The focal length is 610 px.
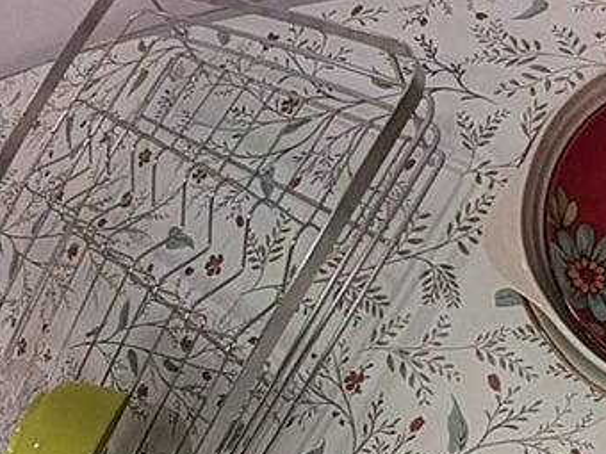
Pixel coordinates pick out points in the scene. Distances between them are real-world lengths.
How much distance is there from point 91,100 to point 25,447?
1.249 ft

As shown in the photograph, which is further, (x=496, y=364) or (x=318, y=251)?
(x=496, y=364)

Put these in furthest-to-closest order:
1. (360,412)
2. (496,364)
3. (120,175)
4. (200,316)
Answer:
(120,175)
(200,316)
(360,412)
(496,364)

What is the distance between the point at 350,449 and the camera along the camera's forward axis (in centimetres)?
34.1

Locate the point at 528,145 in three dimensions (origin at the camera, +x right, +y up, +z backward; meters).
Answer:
(0.137, 0.052, -0.352)

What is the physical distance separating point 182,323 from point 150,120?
0.20 meters

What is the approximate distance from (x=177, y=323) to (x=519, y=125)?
27.6cm

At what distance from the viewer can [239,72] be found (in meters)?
0.50

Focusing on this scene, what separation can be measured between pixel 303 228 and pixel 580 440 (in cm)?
22.3

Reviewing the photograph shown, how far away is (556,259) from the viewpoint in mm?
267

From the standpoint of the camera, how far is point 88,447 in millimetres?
326

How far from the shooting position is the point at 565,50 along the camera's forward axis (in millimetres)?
361

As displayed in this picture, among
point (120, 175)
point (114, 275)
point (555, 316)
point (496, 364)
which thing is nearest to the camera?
point (555, 316)

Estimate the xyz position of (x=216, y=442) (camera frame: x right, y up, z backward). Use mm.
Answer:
(-40, -95, -258)

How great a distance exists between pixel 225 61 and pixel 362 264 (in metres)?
0.24

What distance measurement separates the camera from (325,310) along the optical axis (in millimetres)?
381

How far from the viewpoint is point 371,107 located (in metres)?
0.42

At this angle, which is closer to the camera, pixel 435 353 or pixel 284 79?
pixel 435 353

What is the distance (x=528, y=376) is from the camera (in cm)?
30.6

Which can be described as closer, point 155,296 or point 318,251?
point 318,251

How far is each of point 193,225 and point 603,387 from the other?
31.7 cm

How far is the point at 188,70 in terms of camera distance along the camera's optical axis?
1.759ft

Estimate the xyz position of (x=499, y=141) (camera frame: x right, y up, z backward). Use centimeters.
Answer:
(12.1, 5.5, -36.3)
